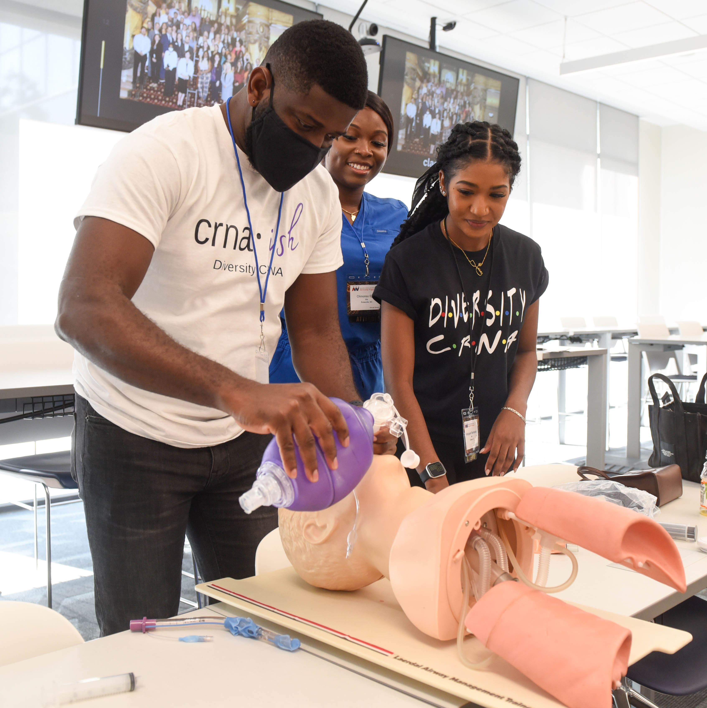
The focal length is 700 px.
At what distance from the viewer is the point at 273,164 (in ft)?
3.62

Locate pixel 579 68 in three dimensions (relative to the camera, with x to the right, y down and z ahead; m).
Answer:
(1.87, -2.37, 5.82)

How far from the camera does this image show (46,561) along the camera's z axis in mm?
2855

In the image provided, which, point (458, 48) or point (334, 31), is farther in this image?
point (458, 48)

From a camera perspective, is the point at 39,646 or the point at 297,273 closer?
the point at 39,646

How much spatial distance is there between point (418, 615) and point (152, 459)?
20.2 inches

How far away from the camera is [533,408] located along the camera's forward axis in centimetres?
632

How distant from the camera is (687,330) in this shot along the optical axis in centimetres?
660

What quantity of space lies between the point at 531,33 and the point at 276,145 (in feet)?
18.1

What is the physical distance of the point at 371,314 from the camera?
1747mm

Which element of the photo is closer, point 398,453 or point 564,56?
point 398,453

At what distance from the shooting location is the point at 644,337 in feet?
18.2

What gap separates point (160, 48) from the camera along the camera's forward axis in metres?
3.63

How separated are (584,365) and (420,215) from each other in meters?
3.40

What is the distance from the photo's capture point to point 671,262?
30.1 ft

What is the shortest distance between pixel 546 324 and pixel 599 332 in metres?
1.20

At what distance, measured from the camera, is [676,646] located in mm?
734

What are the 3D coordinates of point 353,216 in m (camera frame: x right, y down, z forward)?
(0.00, -0.36, 1.84)

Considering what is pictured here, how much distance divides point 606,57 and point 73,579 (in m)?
5.47

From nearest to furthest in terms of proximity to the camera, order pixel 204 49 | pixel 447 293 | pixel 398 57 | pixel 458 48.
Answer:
pixel 447 293, pixel 204 49, pixel 398 57, pixel 458 48

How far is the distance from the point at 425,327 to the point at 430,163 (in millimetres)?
4037

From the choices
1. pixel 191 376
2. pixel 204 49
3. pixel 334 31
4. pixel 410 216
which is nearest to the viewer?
pixel 191 376

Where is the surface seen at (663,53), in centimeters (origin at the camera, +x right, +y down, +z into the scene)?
(242, -235, 549)
